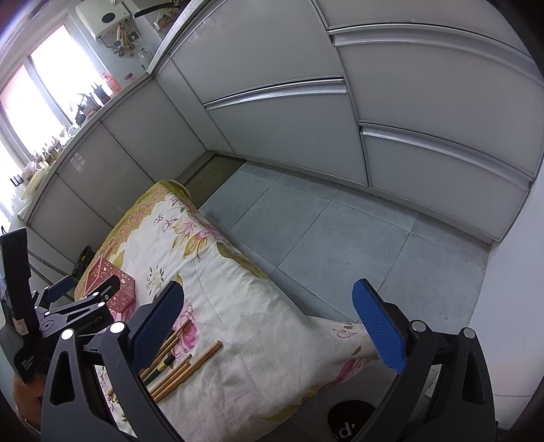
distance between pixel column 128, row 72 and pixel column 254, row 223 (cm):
163.8
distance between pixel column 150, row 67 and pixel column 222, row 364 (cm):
128.5
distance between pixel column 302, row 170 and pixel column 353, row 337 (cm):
65.5
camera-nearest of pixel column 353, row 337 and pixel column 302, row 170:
pixel column 353, row 337
